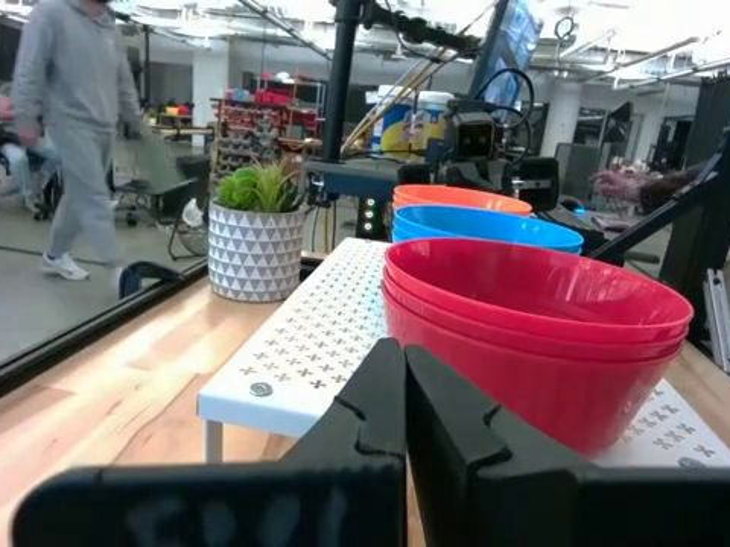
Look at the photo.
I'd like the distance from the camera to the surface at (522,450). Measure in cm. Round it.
~6 cm
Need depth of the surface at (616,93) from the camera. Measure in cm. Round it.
~460 cm
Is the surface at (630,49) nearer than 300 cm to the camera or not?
No
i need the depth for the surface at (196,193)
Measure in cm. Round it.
~390 cm
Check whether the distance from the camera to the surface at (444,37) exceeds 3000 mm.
No
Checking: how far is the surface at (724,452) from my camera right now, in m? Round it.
~0.22 m
